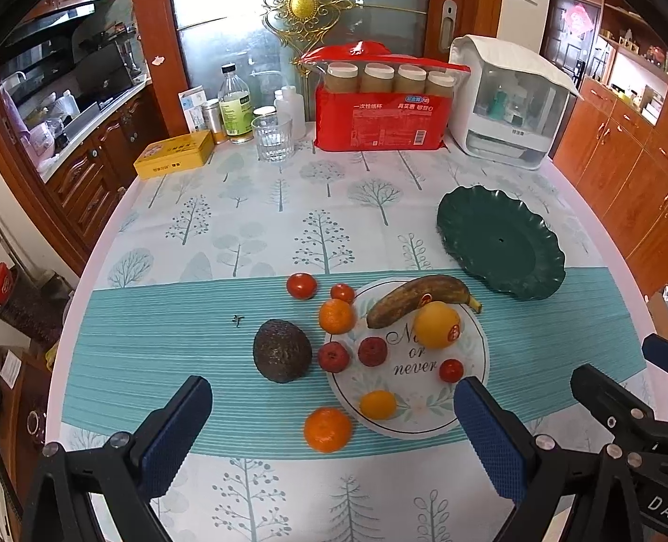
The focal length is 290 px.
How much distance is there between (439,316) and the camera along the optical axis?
0.971 ft

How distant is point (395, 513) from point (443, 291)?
0.26 metres

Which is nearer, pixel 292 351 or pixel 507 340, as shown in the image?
pixel 292 351

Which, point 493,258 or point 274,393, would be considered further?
point 493,258

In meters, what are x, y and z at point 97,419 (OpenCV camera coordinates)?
(-0.314, 0.187, 0.247)

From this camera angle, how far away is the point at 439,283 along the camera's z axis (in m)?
0.34

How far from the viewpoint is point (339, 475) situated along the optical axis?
0.774 feet

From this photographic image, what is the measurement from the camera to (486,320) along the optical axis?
0.34m

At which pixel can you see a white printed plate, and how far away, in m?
(426, 416), 0.273 m

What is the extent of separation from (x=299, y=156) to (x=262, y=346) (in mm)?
438

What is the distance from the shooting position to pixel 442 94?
0.47m

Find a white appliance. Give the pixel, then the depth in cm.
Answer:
(506, 96), 47.0 cm

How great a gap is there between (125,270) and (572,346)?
28.31 inches

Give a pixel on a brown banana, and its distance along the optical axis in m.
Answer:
(419,298), 0.332 m

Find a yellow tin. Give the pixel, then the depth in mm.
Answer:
[176, 154], 534 mm

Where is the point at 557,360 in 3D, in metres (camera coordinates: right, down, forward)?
(0.315, 0.116, 0.303)

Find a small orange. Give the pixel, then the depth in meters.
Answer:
[377,404], 0.261 meters

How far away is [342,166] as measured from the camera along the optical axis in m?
0.55

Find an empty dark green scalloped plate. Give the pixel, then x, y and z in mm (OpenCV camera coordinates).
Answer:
(503, 244), at (278, -48, 417)

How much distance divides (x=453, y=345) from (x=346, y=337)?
132 millimetres

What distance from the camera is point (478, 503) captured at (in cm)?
20.6

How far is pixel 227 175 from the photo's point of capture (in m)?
0.54

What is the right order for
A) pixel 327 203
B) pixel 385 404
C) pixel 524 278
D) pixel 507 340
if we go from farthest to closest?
pixel 327 203 > pixel 524 278 > pixel 507 340 > pixel 385 404
